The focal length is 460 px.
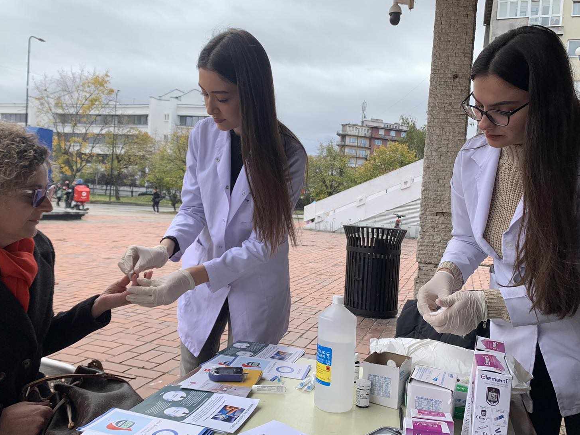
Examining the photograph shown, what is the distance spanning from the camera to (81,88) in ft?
80.0

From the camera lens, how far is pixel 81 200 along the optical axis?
731 inches

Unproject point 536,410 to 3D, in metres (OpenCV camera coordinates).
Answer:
(0.79, 0.62, 1.46)

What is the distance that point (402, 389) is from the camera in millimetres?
1439

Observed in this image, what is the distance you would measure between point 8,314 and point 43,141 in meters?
0.68

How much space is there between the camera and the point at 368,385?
141 cm

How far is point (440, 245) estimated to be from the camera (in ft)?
14.4

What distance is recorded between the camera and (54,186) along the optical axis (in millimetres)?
1730

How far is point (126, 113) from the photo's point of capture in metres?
54.0

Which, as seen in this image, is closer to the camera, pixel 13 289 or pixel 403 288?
pixel 13 289

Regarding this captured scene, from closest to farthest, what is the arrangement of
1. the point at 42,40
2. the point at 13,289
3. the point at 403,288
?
the point at 13,289, the point at 403,288, the point at 42,40

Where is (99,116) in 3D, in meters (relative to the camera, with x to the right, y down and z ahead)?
(-12.17, -6.47, 29.34)

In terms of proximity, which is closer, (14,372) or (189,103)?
(14,372)

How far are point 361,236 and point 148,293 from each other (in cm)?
422

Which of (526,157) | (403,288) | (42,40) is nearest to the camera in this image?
(526,157)

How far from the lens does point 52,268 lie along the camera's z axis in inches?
77.0

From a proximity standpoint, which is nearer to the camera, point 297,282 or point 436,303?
point 436,303

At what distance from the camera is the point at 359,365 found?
156 centimetres

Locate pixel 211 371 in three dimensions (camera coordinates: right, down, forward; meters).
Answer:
(-0.27, 0.53, 1.57)

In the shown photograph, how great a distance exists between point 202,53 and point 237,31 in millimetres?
165

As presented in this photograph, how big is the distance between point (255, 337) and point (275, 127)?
34.6 inches

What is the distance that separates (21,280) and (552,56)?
1881 millimetres

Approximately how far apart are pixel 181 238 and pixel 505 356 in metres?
1.35
